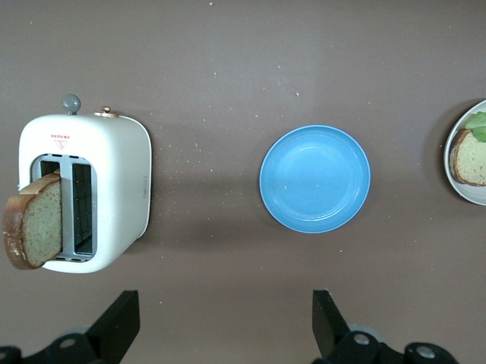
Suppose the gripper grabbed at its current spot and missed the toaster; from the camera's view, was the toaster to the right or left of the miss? left
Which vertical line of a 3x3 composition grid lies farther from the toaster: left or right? right
